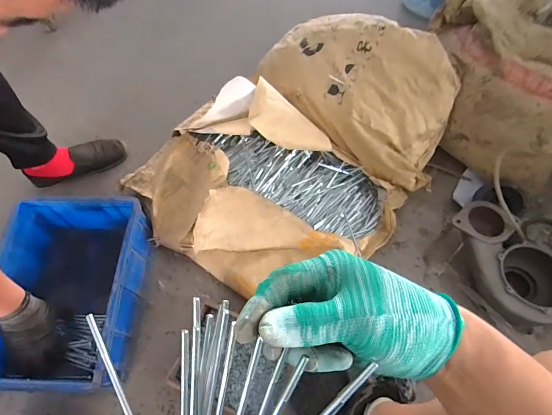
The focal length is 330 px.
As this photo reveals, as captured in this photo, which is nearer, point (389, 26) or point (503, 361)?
point (503, 361)

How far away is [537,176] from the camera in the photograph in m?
0.852

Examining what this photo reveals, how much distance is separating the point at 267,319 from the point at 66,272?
2.659 feet

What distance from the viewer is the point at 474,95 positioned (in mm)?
809

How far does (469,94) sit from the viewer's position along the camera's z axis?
0.813 metres

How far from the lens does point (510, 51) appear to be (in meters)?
0.764

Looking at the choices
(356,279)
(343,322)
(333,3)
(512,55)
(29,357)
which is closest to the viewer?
(343,322)

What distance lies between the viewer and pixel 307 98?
0.887 metres

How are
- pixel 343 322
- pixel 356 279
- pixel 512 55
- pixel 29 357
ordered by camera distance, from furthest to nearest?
pixel 512 55 → pixel 29 357 → pixel 356 279 → pixel 343 322

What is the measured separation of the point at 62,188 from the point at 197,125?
439mm

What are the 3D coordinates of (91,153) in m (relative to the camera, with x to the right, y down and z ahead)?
(-0.521, -0.151, 0.911)

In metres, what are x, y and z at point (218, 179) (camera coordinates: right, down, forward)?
(-0.145, -0.070, 0.815)

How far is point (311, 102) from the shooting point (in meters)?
0.883

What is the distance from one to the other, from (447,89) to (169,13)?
0.983 meters

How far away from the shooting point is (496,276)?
0.711 metres

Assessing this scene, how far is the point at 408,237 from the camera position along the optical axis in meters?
0.860

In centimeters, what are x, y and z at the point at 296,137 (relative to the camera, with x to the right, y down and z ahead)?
(5.1, -17.6, 83.1)

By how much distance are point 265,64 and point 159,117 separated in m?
0.533

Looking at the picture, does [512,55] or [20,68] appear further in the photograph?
[20,68]

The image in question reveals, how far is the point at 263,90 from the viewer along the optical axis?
81.3cm

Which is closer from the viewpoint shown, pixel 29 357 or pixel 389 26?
pixel 29 357

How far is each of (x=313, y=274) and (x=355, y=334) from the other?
48mm

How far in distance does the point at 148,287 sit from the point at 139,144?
626mm
